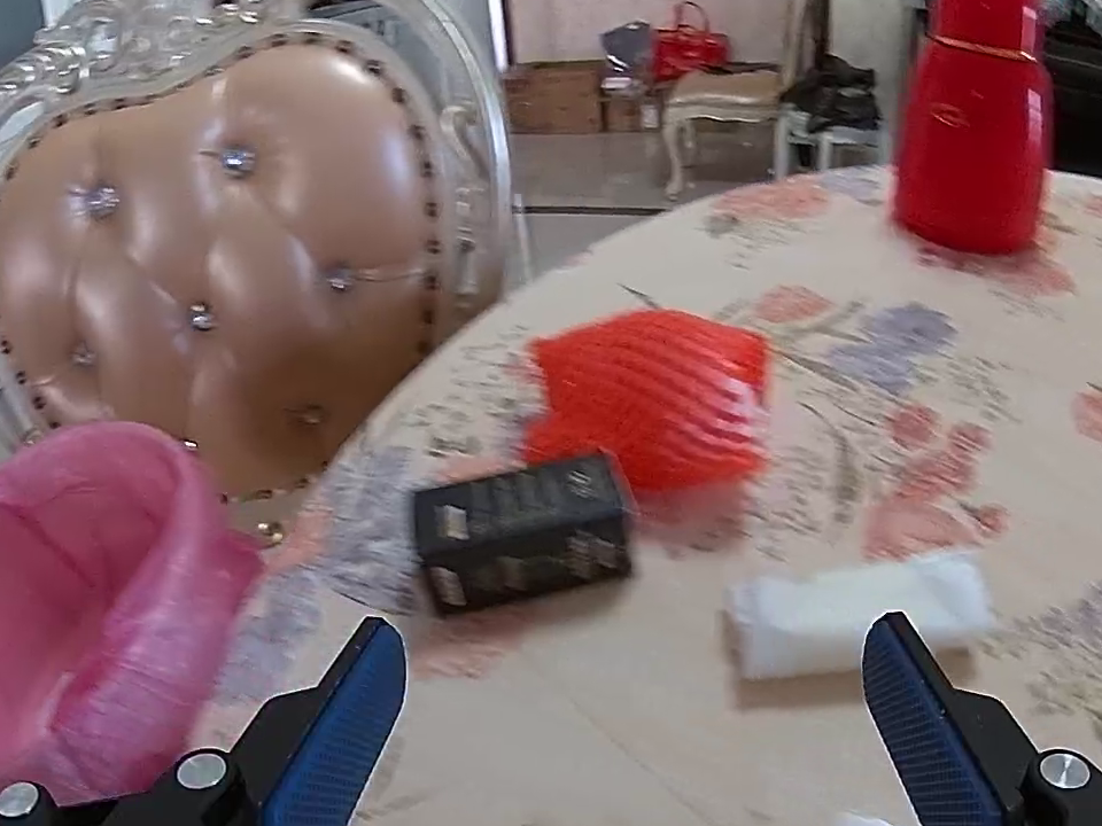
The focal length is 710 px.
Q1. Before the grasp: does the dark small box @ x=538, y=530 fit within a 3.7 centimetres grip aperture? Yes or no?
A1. no

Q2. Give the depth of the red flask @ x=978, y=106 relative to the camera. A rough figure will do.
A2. 46 centimetres

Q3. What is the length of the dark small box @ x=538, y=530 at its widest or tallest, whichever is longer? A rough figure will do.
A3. 8 centimetres

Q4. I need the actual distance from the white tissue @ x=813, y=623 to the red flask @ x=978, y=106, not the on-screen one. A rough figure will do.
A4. 45 centimetres

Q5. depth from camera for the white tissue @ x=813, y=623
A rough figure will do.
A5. 24 centimetres

